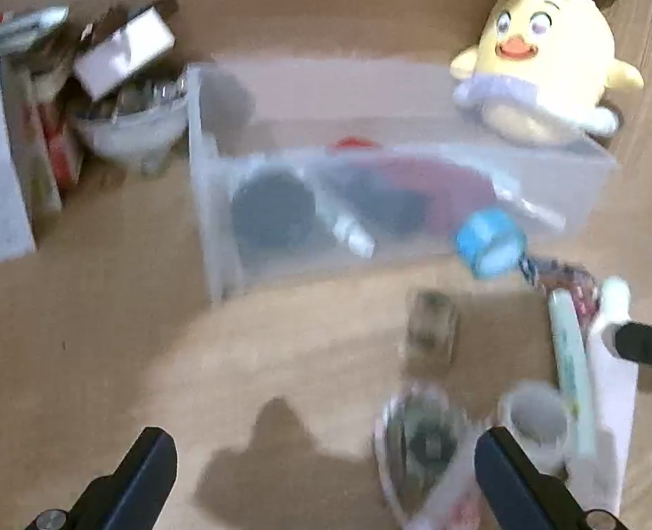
(1) Which is at a greater distance from the camera, the spot at (x=637, y=154) or the spot at (x=123, y=322)?
Solution: The spot at (x=637, y=154).
(2) quick check: the spot at (x=9, y=113) or the spot at (x=424, y=408) closer to cam?
Solution: The spot at (x=424, y=408).
(3) Find the depth of the spot at (x=249, y=73).
Solution: 28.5cm.
(4) Quick one: depth of the spot at (x=53, y=288)?
Solution: 21.3cm.
(5) Tell me how far into the scene the spot at (x=277, y=429) sits, measured from the camera.
Solution: 16.2cm.
